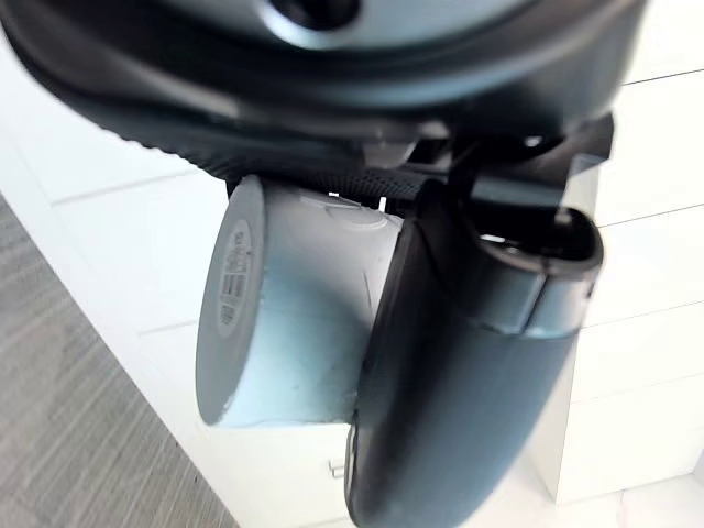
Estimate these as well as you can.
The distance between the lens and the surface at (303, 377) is 71 mm.
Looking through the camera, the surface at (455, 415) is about 57 mm away.
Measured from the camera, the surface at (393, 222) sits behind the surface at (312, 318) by 20 mm.
